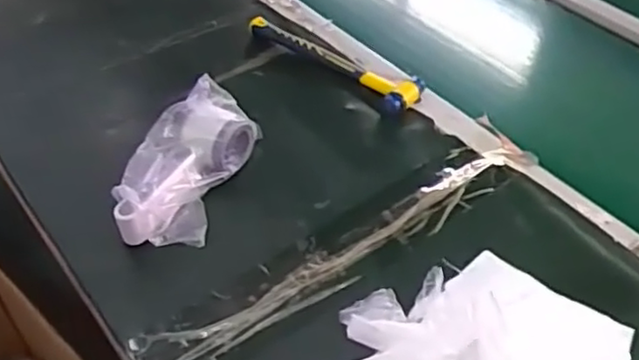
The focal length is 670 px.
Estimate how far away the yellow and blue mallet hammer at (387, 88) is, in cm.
79.9
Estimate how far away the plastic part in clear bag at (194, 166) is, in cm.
63.6
